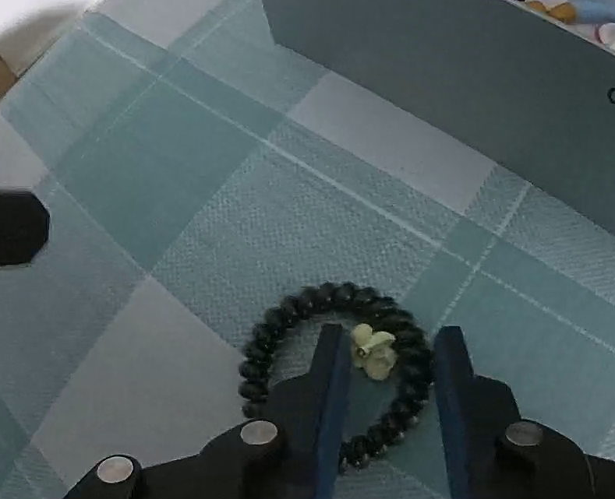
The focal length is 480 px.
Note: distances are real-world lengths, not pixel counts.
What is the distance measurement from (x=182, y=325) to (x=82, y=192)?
0.232ft

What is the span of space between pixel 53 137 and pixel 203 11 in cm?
8.8

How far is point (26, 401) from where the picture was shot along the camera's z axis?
0.468ft

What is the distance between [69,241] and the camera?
163 mm

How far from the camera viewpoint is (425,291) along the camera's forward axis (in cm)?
13.3

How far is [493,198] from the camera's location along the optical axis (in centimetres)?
13.9

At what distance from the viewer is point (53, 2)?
0.74 metres

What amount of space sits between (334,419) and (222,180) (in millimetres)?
94

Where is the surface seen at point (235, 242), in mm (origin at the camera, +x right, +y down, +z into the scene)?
(-23, -2, 150)

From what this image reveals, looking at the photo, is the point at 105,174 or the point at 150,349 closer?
the point at 150,349

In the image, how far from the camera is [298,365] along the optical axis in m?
0.13

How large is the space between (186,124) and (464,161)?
101 mm

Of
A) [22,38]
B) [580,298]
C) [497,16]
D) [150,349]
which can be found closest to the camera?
[497,16]

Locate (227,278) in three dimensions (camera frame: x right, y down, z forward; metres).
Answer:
(-0.024, 0.009, 0.146)

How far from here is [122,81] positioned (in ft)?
0.62

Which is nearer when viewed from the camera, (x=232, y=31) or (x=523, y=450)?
(x=523, y=450)

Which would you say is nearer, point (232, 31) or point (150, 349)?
point (150, 349)

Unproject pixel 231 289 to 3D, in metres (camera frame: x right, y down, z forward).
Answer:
(-0.023, 0.012, 0.145)

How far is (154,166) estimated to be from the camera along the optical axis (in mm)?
168

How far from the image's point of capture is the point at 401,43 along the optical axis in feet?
0.42

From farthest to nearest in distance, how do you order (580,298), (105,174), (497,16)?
(105,174), (580,298), (497,16)

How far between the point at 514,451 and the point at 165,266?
0.12m
